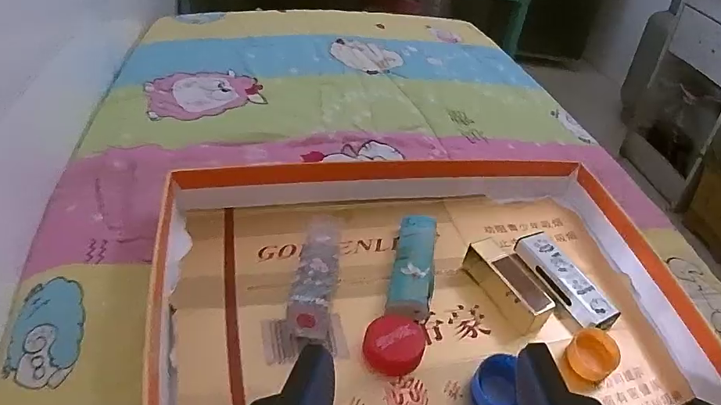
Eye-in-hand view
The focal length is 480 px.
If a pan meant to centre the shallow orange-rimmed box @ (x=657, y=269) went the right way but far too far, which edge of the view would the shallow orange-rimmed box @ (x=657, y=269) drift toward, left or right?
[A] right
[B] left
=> B
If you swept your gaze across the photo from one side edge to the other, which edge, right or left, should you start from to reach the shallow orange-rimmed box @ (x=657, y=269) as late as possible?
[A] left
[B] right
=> A
